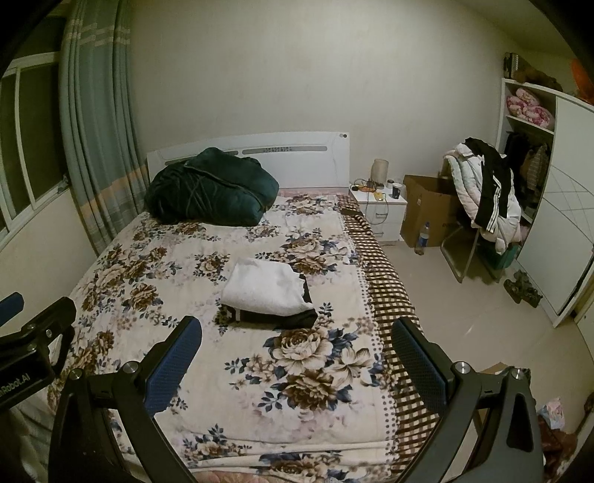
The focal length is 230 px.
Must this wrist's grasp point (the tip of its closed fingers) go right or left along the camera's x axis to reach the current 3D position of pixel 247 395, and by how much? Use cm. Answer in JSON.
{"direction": "left", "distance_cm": 14.9}

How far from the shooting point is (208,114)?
1499 mm

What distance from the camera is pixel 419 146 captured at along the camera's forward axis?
5.610 feet

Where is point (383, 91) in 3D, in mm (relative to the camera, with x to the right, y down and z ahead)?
(711, -1335, 1426)

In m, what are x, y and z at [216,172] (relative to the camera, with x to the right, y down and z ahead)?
(-0.539, -0.543, 1.392)

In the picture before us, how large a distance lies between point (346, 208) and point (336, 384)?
3.856ft

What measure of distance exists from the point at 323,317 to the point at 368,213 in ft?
3.950

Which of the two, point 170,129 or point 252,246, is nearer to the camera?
point 252,246

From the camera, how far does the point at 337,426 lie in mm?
486

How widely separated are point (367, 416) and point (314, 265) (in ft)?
2.225

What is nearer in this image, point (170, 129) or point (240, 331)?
point (240, 331)

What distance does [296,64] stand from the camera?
1309mm

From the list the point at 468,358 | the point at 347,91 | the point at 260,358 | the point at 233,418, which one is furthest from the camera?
the point at 347,91

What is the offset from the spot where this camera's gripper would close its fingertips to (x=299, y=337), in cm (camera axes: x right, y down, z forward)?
(0.6, 24.5, 60.5)

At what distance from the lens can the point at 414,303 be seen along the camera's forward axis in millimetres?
1481

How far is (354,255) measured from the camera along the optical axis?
3.539 feet

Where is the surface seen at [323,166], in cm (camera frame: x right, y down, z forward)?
(21.5, -71.7, 177.4)

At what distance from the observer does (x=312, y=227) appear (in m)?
1.311

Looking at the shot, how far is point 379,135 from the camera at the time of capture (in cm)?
166.4

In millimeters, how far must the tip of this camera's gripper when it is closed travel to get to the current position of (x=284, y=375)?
600

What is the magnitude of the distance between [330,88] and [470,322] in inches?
81.60

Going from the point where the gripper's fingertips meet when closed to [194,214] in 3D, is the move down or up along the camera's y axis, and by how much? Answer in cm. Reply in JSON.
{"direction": "up", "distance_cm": 28.9}

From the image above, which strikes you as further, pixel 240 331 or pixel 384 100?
pixel 384 100

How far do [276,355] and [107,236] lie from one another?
5.071 feet

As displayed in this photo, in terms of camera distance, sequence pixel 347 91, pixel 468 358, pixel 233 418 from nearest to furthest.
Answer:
pixel 233 418, pixel 468 358, pixel 347 91

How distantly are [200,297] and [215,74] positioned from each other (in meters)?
1.669

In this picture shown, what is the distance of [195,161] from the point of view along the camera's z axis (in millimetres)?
1382
